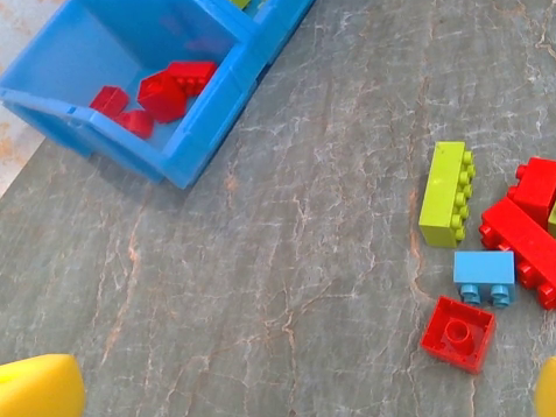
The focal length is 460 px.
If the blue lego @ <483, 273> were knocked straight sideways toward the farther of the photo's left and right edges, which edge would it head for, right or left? Left.
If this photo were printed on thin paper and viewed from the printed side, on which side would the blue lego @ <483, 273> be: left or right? Right.
